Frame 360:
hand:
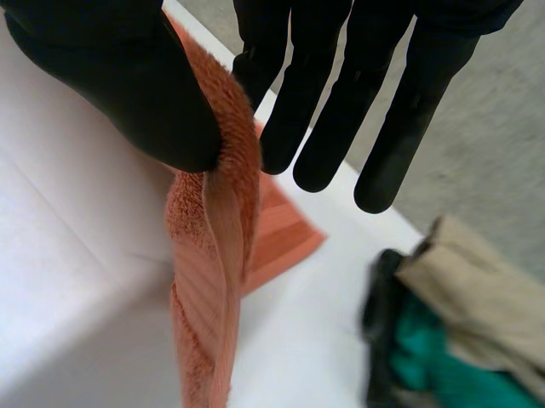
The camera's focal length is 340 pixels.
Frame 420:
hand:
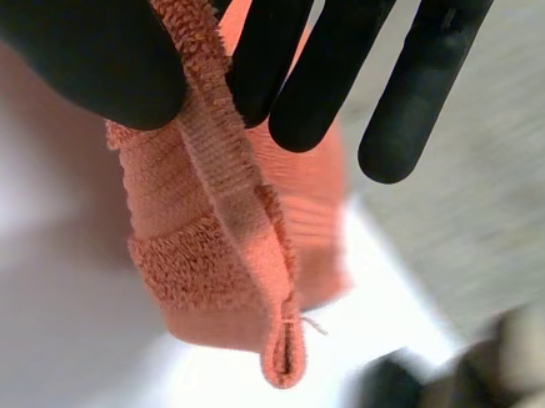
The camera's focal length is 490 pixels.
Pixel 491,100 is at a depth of 53.8 cm.
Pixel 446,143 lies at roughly 56.6 cm from the camera.
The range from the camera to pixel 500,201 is 55.8 cm.
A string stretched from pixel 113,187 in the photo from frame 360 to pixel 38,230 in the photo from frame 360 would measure 7.2 cm.
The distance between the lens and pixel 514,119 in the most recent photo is 53.3 cm.
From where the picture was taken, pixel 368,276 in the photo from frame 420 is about 49.3 cm away.
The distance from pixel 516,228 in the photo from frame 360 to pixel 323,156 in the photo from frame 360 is 63.5 cm.
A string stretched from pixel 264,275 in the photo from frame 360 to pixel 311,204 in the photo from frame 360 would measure 17.7 cm.
